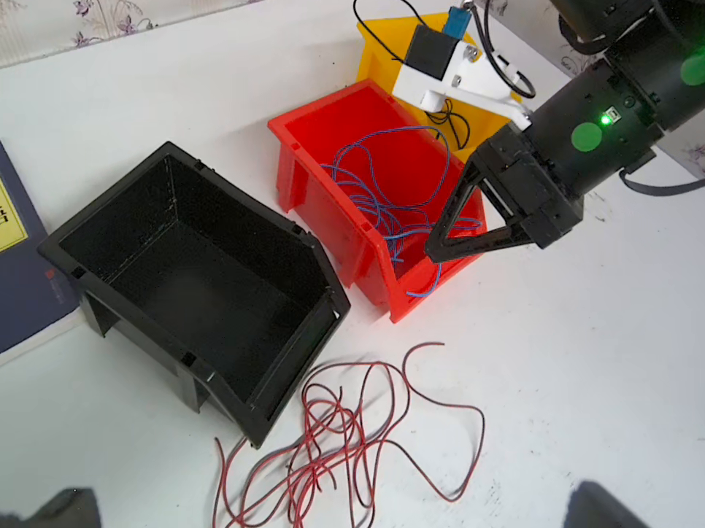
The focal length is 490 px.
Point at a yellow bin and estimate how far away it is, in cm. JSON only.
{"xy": [397, 30], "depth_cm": 52.8}
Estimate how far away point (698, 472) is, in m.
0.387
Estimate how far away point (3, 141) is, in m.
0.448
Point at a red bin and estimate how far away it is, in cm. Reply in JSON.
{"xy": [349, 115], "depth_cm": 46.5}
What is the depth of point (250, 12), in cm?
62.8
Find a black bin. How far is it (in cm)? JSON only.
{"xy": [207, 276], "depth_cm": 40.3}
